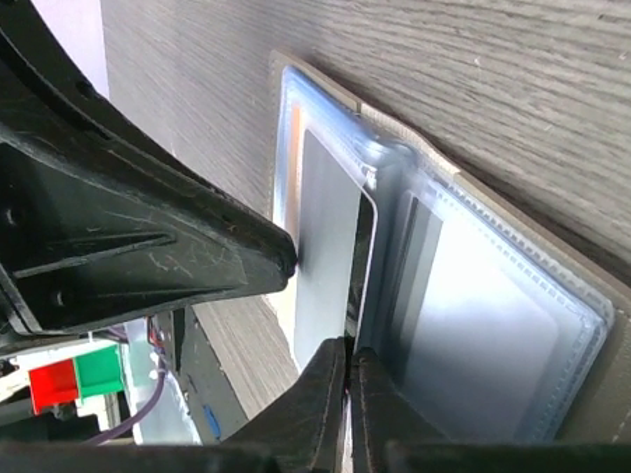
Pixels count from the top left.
[request] Looking at this photo, which side of the grey card located at [325, 233] holds the sleeves located at [495, 330], left or right?
[reply] Right.
[request] If the grey card located at [325, 233] started tipping sideways toward the sleeves located at [495, 330], which side of the grey card located at [325, 233], right or left as the camera sees it, would need a brace?
[reply] Right.
[request] If the image is read out row by row starting from the top, is the grey card located at [325, 233] reached before the sleeves located at [495, 330]?
[reply] Yes.
